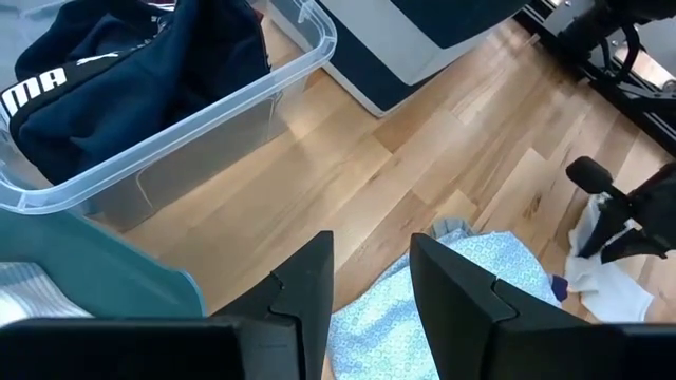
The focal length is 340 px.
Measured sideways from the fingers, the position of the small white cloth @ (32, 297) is 10.4 inches left.
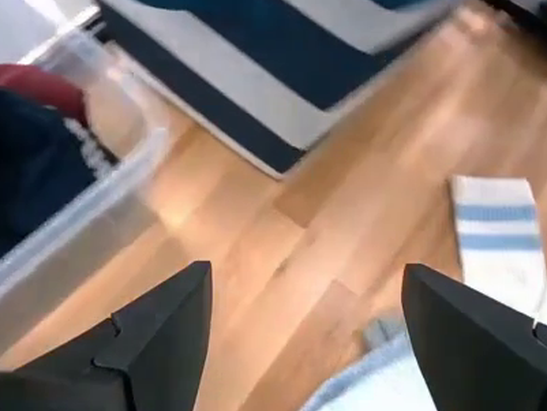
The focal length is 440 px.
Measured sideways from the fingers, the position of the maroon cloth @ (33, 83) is 6.8 inches left.
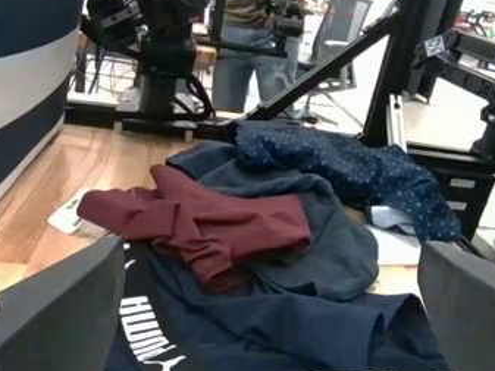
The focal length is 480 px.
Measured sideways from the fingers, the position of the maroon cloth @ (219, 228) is 0.9 inches left.
